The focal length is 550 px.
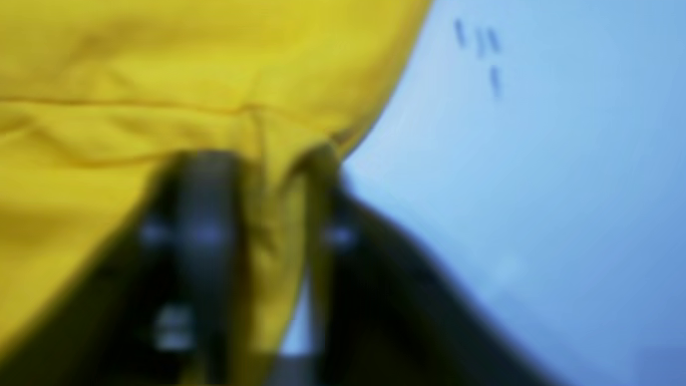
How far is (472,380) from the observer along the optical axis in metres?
0.06

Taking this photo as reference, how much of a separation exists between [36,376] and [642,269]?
0.11 m

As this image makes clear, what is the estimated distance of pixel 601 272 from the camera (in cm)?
11.9

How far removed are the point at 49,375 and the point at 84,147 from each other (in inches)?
2.40

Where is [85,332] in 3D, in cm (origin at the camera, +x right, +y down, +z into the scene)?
(-3.3, 1.8, 6.4)

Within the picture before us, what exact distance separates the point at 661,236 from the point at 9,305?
0.13 meters

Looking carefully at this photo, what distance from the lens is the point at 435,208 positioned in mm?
118

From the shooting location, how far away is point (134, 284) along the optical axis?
74 millimetres

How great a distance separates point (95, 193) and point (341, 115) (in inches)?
2.04

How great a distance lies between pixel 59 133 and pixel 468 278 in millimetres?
90

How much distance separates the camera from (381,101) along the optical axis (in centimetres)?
11.2

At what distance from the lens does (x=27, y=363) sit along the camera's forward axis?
5.9 cm

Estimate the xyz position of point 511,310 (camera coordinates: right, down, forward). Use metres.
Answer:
(0.034, 0.025, 0.118)

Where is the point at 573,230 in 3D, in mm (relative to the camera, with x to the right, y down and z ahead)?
(46, 8, 119)

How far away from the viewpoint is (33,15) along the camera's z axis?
0.351ft

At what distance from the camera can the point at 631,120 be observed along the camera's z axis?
0.12 m

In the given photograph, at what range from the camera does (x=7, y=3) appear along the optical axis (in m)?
0.11
